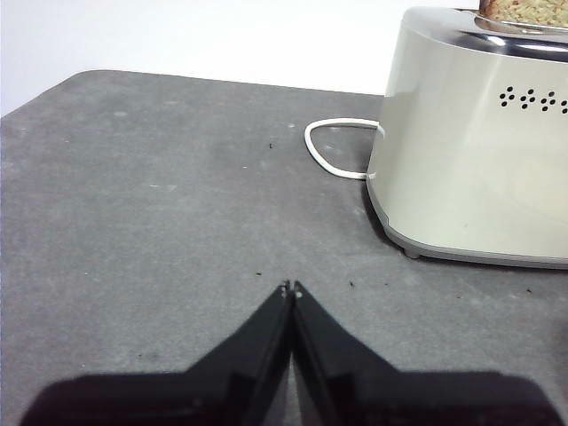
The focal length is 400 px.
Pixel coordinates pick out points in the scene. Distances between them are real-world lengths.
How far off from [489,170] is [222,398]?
285 millimetres

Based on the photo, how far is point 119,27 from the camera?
2.277 ft

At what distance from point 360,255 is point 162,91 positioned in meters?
0.479

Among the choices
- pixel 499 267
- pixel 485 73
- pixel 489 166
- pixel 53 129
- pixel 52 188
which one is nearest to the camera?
pixel 485 73

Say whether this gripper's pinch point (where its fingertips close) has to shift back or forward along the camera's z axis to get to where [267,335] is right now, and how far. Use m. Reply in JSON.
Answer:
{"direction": "back", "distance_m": 0.039}

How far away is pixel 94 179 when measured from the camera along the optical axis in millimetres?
415

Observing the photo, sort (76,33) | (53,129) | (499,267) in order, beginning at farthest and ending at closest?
(76,33) > (53,129) > (499,267)

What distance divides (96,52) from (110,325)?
0.617m

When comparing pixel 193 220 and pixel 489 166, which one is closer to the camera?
pixel 489 166

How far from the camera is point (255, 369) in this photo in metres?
0.079

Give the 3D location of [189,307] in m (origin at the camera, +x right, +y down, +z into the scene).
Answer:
(-0.071, 0.066, 0.284)

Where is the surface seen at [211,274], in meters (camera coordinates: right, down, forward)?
(-0.061, 0.048, 0.313)

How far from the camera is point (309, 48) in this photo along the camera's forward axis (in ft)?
2.382

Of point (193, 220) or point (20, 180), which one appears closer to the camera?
point (193, 220)

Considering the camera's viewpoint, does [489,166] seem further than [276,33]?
No

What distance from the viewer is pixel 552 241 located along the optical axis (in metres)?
0.321

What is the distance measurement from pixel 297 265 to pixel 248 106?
391 millimetres

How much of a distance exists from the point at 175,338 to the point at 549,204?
284mm

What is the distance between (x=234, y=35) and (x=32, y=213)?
1.600ft

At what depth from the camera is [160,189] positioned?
1.349 ft

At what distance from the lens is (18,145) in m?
0.462

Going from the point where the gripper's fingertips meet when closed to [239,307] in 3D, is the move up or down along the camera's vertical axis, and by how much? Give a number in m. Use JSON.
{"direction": "down", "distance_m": 0.040}

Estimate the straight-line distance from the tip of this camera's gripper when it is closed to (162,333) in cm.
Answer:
16.3

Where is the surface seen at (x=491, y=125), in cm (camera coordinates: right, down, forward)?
(13.4, -5.9, 27.1)

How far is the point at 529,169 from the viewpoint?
0.938 feet

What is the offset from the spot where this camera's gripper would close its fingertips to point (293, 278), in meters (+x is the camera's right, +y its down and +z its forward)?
(0.002, 0.024, 0.185)

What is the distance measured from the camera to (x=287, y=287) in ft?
0.407
